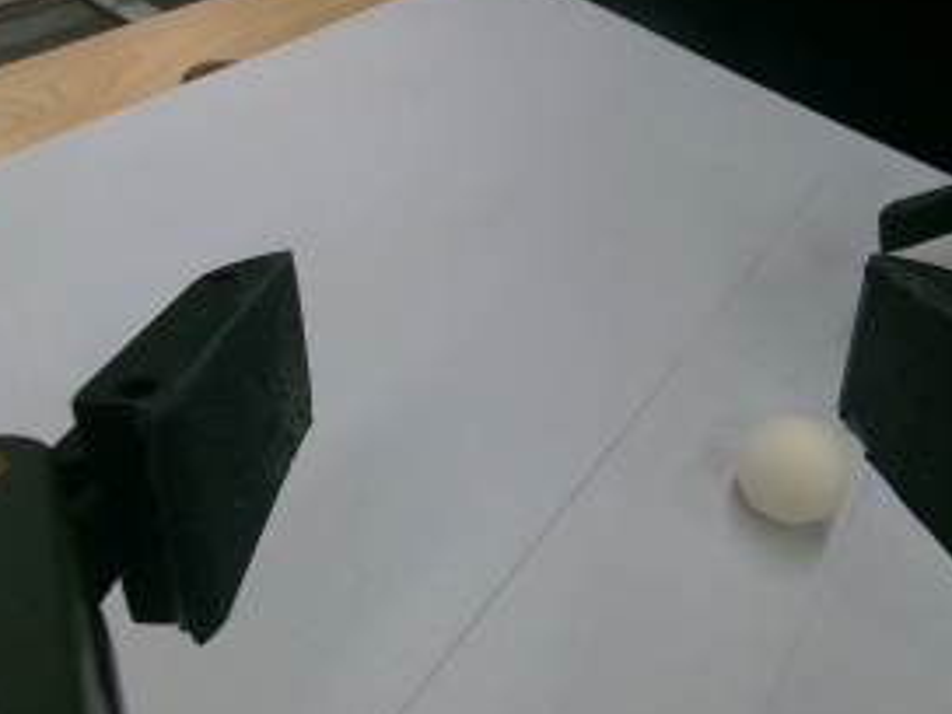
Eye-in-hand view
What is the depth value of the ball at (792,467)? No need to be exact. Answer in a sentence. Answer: Seen from the camera, the ball at (792,467) lies at a depth of 27 cm.
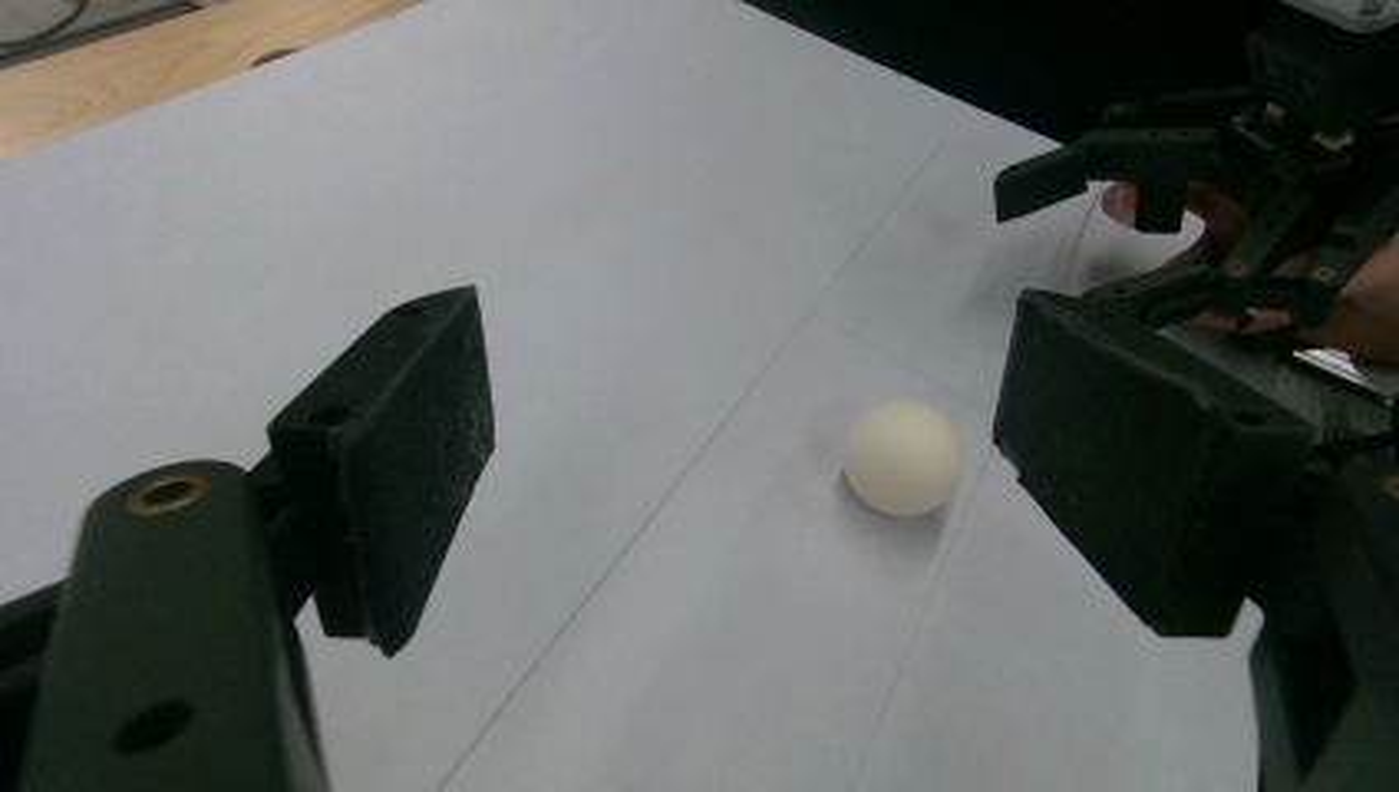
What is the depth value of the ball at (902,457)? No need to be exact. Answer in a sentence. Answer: Seen from the camera, the ball at (902,457) lies at a depth of 23 cm.
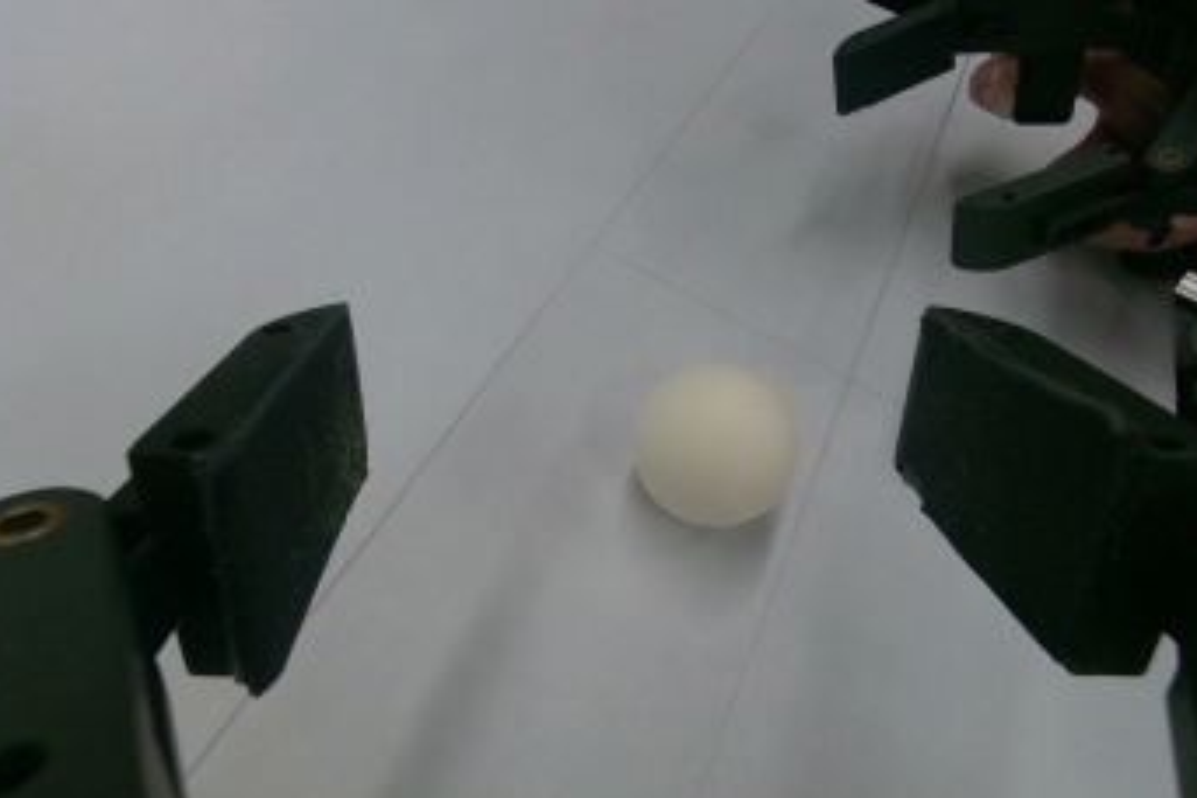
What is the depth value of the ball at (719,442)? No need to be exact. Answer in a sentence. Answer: Seen from the camera, the ball at (719,442) lies at a depth of 17 cm.
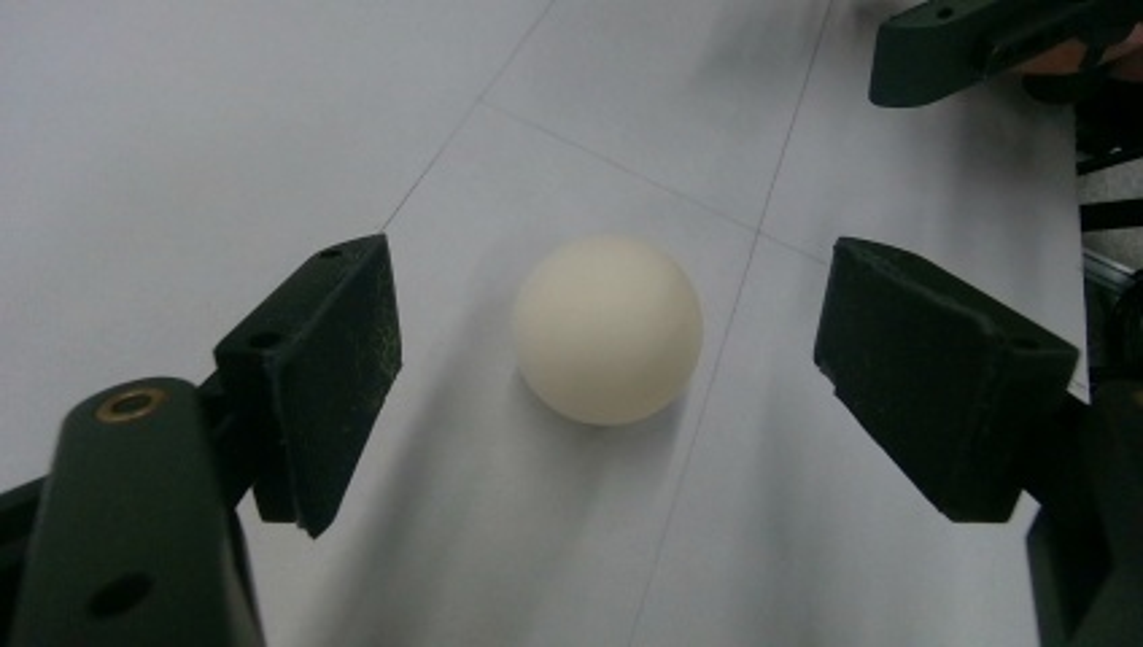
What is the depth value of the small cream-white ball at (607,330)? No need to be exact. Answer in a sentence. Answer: Seen from the camera, the small cream-white ball at (607,330) lies at a depth of 11 cm.
